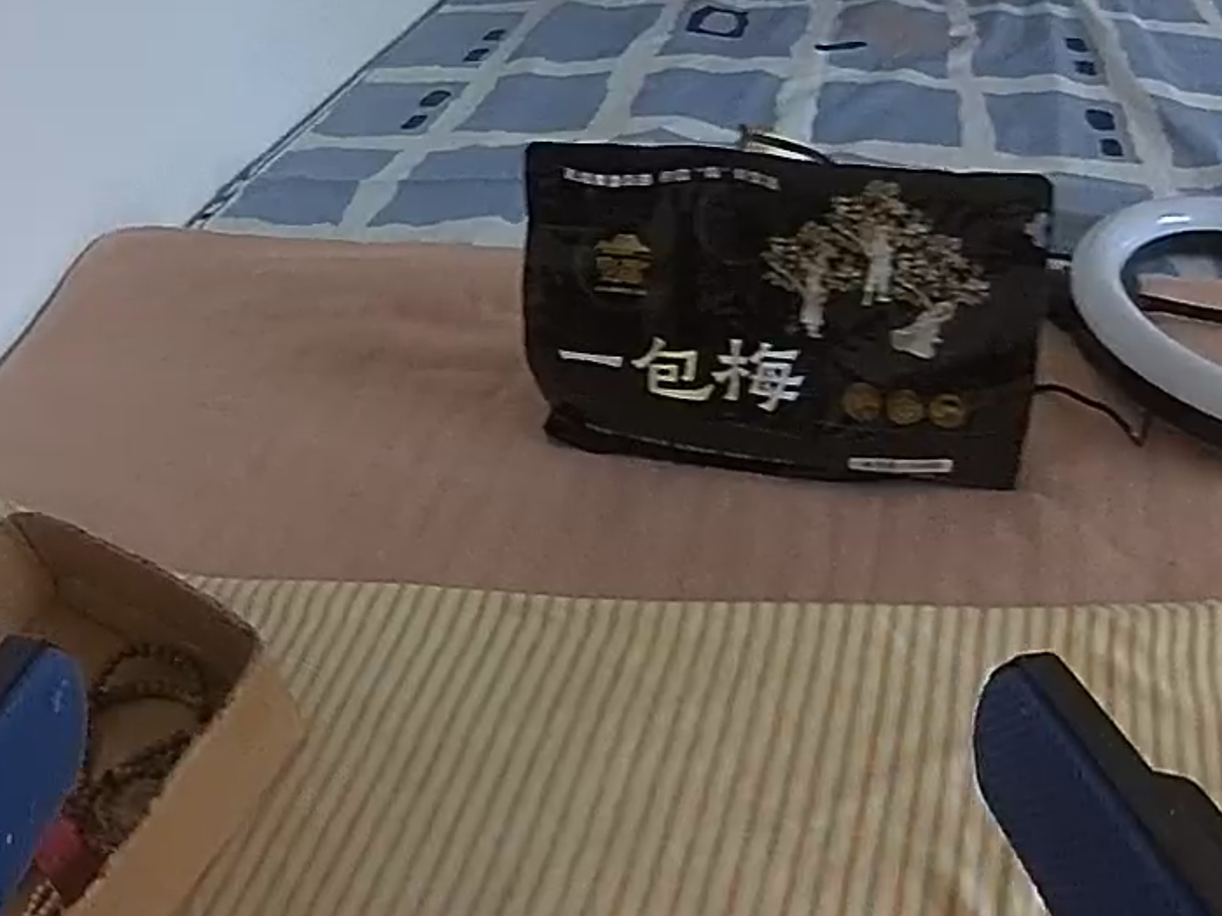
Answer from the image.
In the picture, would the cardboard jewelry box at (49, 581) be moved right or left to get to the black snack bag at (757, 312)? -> right
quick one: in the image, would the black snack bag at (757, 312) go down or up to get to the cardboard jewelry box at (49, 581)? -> down
